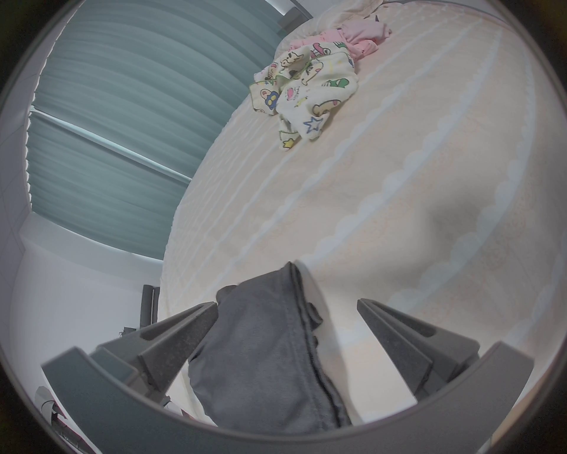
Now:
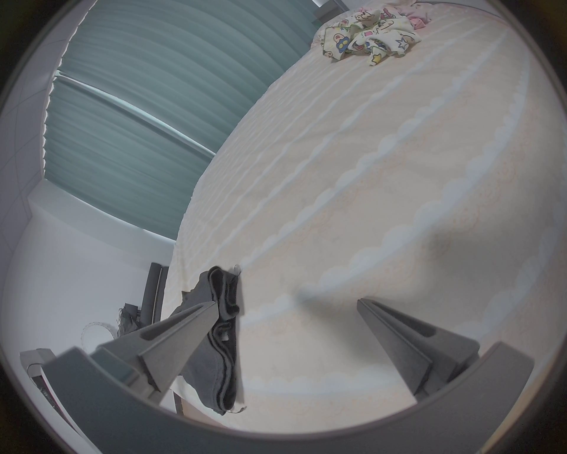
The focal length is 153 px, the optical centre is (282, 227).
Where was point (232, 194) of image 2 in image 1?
[191, 264]
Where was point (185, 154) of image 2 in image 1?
[162, 181]
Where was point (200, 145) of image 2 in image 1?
[175, 172]
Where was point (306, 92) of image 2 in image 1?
[240, 164]
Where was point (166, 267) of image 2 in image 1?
[157, 287]
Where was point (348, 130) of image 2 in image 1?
[241, 263]
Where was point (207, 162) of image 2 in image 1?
[184, 186]
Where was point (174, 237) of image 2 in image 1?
[162, 257]
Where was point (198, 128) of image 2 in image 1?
[171, 156]
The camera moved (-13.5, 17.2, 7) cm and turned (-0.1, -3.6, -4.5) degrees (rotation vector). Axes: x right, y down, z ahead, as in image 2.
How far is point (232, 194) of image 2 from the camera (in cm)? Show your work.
In image 1: (191, 264)
Lens distortion: too large to triangulate
Depth ≈ 36.5 cm
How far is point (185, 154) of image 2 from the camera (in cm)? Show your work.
In image 1: (162, 181)
Lens distortion: too large to triangulate
Depth ≈ 135.5 cm
